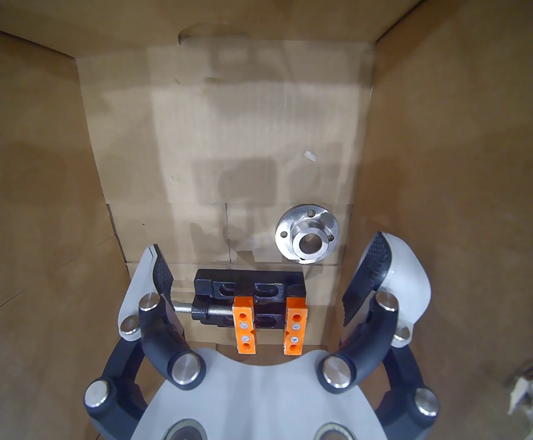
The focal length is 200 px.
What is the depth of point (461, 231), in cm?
7.5
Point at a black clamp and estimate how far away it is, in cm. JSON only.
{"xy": [250, 291], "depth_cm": 18.2}
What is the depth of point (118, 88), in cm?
14.3
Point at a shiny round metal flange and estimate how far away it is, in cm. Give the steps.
Location: (307, 238)
Endpoints: (275, 233), (338, 233)
Size in pixels = 338 − 275 = 63 px
Physical size ≈ 5.6 cm
Depth = focal length × physical size ÷ size in pixels = 200 × 5.6 ÷ 63 = 17.8 cm
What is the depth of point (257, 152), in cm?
16.2
